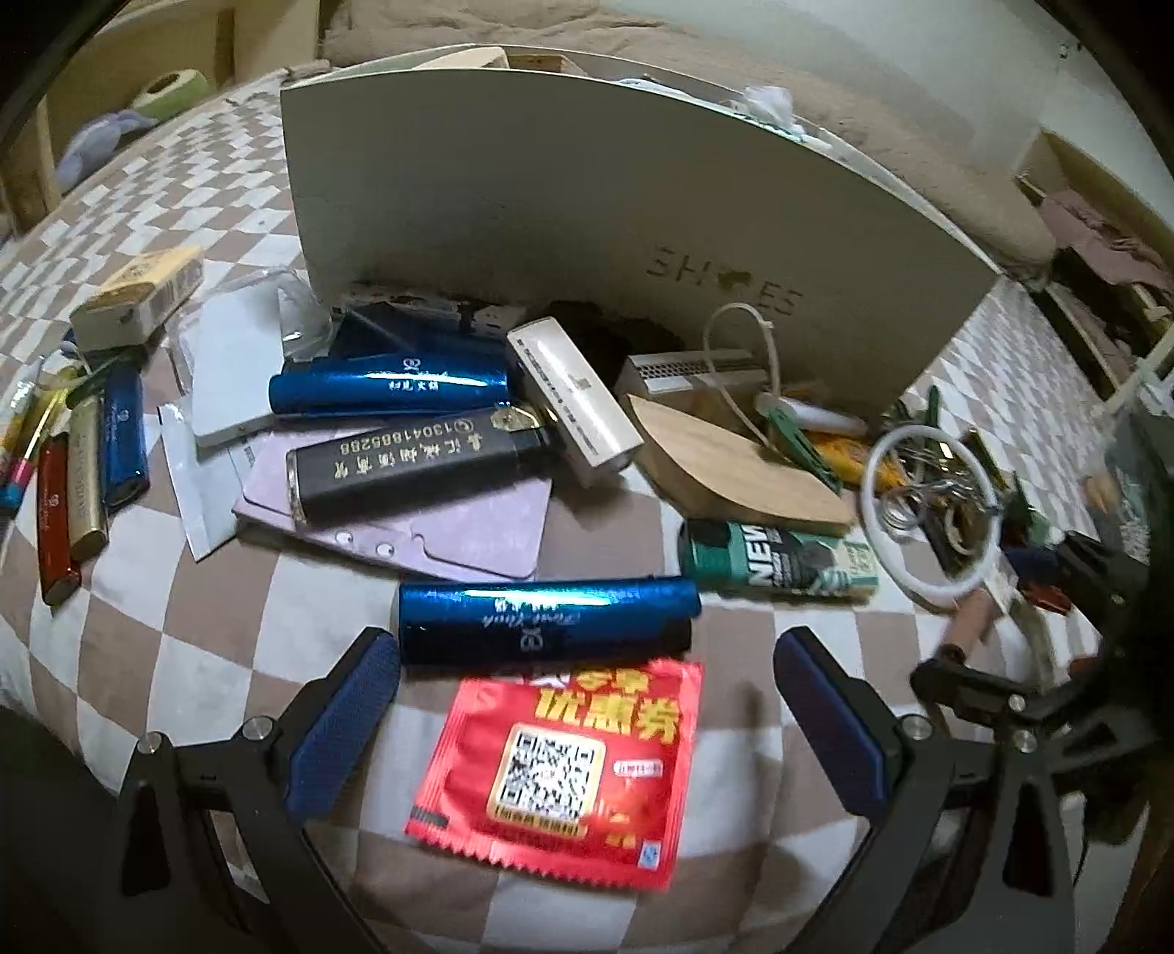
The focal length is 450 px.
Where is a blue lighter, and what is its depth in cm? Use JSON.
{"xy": [547, 617], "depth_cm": 10.7}
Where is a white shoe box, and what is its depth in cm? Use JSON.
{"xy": [588, 221], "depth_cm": 13.7}
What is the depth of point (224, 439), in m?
0.11
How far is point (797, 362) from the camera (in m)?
0.18
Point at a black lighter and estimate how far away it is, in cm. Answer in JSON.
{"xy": [419, 463], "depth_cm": 11.7}
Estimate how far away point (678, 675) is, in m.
0.11
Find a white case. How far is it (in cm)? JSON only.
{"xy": [573, 401], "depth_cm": 13.1}
